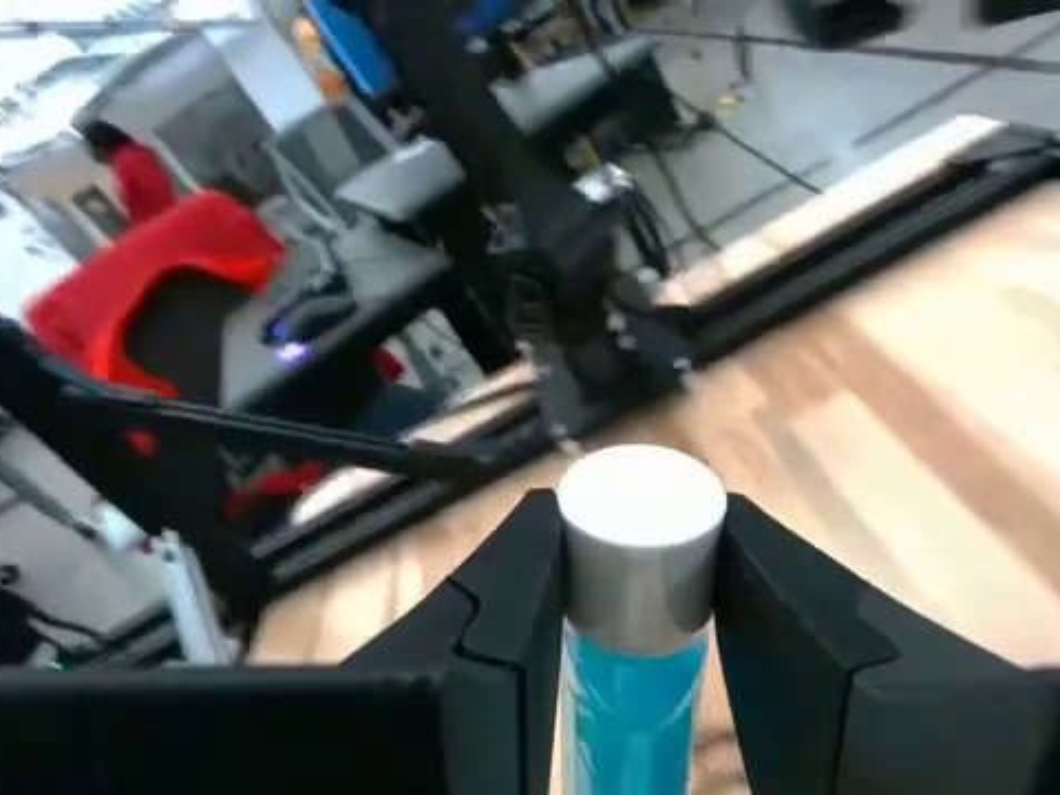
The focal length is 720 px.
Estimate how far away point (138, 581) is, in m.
2.78
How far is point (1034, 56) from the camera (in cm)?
272.9
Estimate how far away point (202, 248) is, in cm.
145.4
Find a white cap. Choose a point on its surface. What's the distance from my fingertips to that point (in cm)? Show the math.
Where the fingertips would meet: pixel (638, 522), depth: about 10.9 cm
White cap: pixel (643, 500), depth: about 9.4 cm
Forward = object depth - fingertip depth = 9.4 - 10.9 = -1.5 cm
Right of the fingertips: about -0.1 cm
Down from the fingertips: about -0.5 cm
Straight-line distance = sqrt(forward^2 + right^2 + down^2) = sqrt((-1.5)^2 + (-0.1)^2 + (-0.5)^2) = 1.6 cm
